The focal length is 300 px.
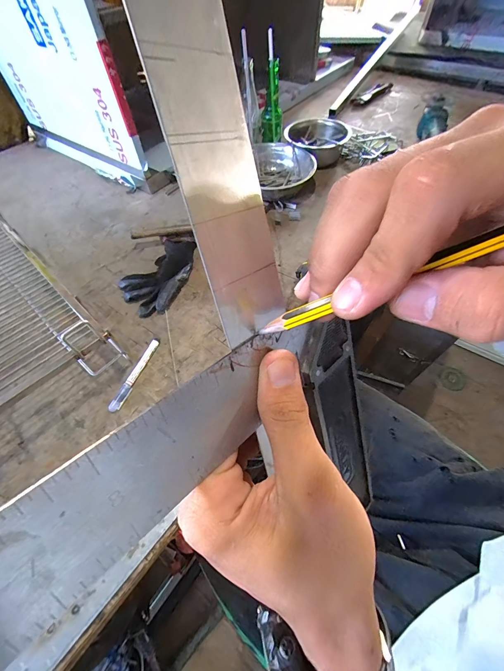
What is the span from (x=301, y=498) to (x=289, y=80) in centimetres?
140.4

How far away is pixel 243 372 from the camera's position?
5.19 inches

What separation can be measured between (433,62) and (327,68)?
527mm

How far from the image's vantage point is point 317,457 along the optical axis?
0.122 m

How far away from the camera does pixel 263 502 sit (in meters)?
0.127

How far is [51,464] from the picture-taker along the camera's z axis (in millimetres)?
421

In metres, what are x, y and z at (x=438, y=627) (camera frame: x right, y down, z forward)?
(0.192, 0.301, 0.305)

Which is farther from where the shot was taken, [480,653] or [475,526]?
[475,526]

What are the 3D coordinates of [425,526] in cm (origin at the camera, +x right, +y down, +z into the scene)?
(22.9, 25.3, 39.2)

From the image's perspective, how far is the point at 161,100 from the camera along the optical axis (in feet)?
0.302

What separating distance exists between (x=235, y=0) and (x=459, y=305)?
116.6 centimetres

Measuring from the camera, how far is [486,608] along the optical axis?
0.907 feet

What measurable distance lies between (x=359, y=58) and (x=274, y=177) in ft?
3.430

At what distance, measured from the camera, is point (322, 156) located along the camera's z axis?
2.619 feet

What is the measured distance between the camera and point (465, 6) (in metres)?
1.468

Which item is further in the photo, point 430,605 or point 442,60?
point 442,60

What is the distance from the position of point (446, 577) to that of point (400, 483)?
115mm

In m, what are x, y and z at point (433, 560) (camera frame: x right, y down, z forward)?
(0.216, 0.268, 0.353)

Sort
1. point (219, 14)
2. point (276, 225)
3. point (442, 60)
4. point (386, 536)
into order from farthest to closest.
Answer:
point (442, 60) → point (276, 225) → point (386, 536) → point (219, 14)

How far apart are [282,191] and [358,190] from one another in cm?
70.1

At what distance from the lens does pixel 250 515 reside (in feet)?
0.399

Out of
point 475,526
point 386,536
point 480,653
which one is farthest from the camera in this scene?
point 386,536

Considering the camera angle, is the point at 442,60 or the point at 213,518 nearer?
the point at 213,518
